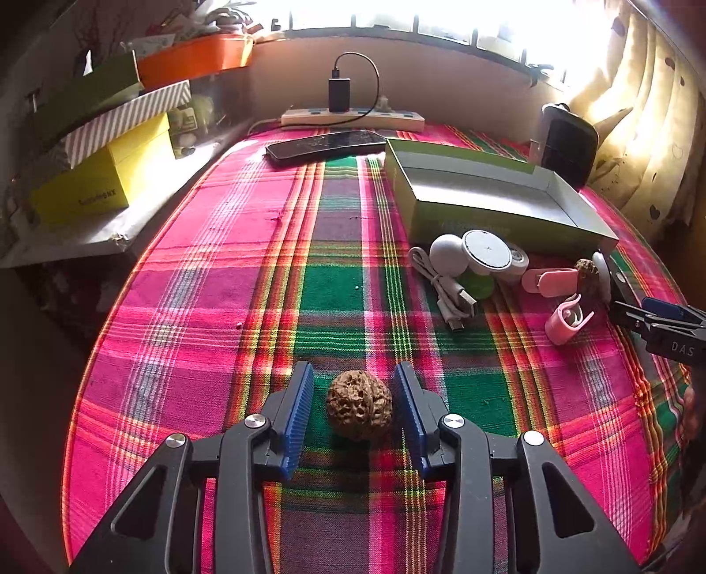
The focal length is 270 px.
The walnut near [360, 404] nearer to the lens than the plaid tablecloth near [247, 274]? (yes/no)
Yes
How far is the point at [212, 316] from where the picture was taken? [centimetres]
~14.9 cm
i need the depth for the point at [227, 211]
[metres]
~0.221 m
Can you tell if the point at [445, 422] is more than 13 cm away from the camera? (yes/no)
No
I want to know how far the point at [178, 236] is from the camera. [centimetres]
~19.9 cm
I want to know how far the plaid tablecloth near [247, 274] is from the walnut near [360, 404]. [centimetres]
~11.7 cm
